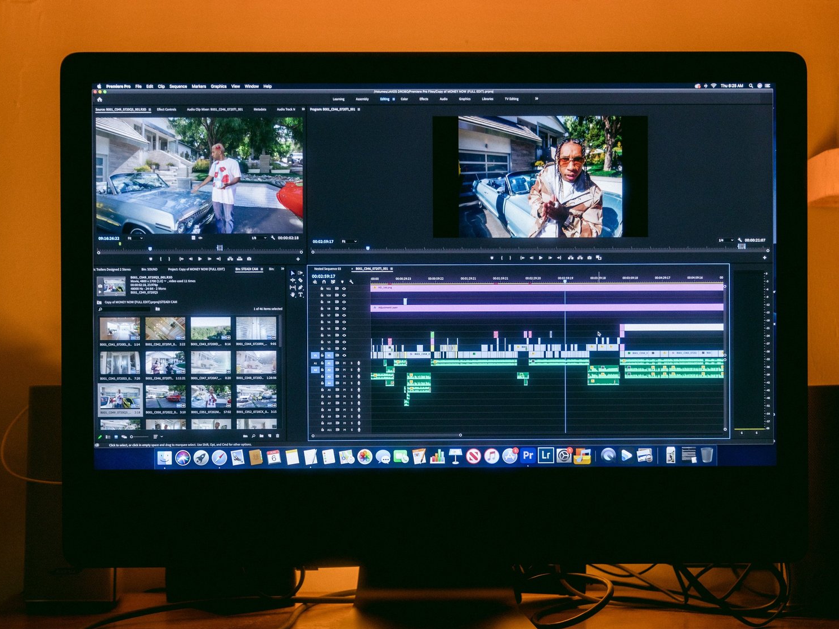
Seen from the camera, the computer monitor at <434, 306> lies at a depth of 90.8 centimetres.
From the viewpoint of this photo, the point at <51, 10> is 111.8 centimetres away.
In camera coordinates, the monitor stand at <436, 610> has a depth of 93.1 centimetres.
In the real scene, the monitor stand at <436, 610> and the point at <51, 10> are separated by 75.8 centimetres, point to point.
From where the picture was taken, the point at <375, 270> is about 90.5 centimetres away.
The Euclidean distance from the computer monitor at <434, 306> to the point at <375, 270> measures 6.0 centimetres.
